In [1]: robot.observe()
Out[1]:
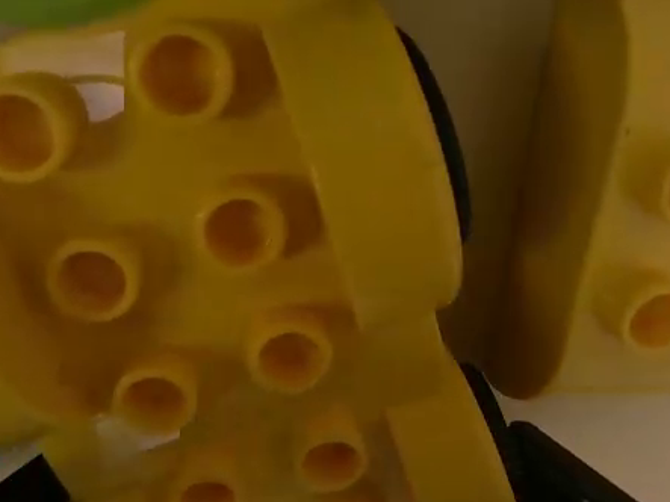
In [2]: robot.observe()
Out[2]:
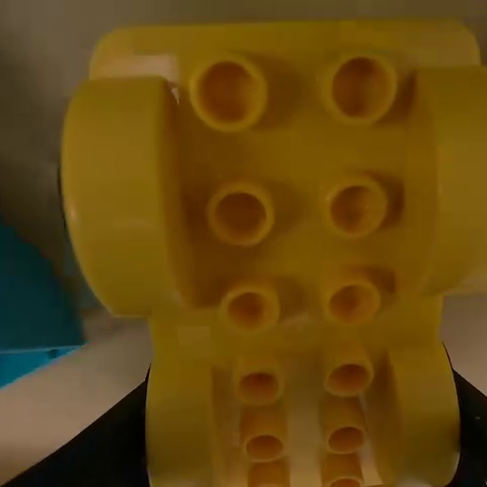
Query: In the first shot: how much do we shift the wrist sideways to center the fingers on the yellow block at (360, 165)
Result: 0.005 metres to the right
